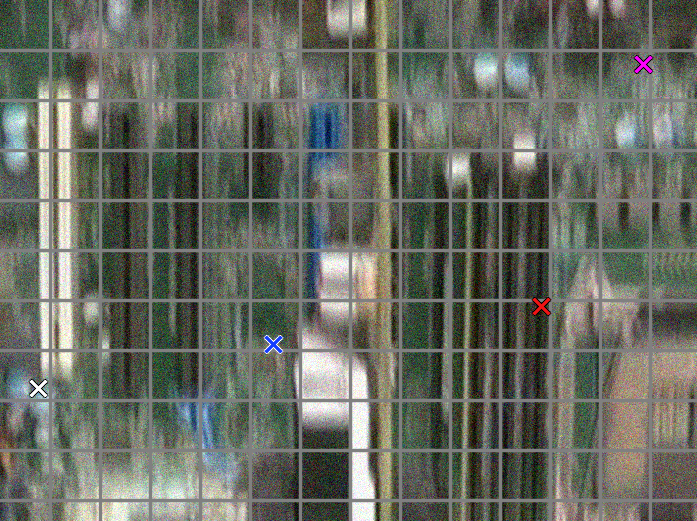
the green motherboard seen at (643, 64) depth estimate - 11.2 in.
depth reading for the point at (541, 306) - 11.2 in.
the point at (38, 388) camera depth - 10.5 in.
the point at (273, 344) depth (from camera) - 10.9 in.
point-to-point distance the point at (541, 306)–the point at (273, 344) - 3.4 in.
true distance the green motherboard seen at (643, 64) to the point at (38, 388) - 8.6 in.
